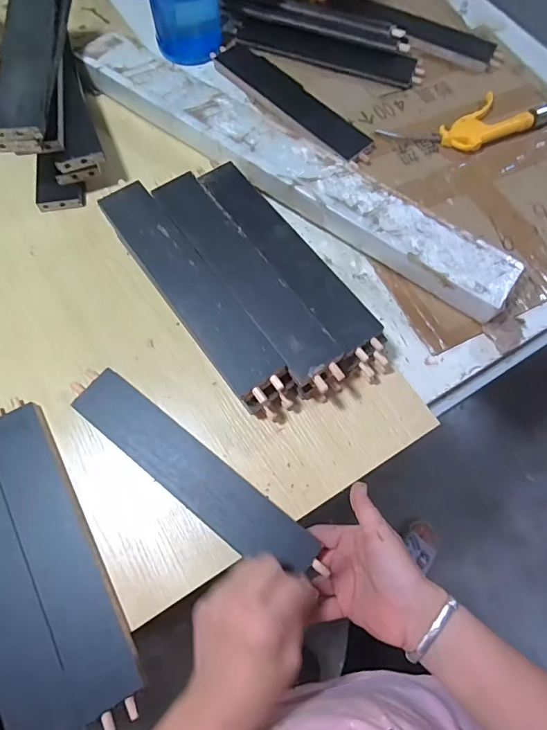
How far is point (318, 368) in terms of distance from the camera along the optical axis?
1.405ft

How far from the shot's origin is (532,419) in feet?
4.344

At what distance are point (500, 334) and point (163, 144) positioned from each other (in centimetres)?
51.1

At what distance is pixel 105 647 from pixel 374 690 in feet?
0.775

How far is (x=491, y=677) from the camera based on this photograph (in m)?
0.317

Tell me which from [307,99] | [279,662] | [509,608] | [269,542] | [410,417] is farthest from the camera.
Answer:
[509,608]

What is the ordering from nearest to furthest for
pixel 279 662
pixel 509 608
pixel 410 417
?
pixel 279 662 → pixel 410 417 → pixel 509 608

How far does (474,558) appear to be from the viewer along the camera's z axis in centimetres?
122.5

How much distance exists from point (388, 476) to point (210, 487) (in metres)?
0.995

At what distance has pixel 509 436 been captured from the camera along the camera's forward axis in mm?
1316

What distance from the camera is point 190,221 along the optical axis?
1.615ft

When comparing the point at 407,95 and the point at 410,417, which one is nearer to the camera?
the point at 410,417

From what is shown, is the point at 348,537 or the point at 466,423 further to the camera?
the point at 466,423

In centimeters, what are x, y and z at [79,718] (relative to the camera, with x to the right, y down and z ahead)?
(-15.8, 28.8, 35.9)

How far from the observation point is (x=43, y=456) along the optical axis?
44.6 cm

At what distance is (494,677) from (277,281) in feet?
1.240

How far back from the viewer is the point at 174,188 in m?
0.512

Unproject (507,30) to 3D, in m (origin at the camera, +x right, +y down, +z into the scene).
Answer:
(0.388, -0.554, 0.730)

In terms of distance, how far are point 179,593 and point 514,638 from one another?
3.752 ft

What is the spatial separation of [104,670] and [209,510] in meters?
0.153

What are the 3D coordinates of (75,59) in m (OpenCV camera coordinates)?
(-0.280, -0.433, 0.626)

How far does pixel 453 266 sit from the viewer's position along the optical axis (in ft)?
1.690
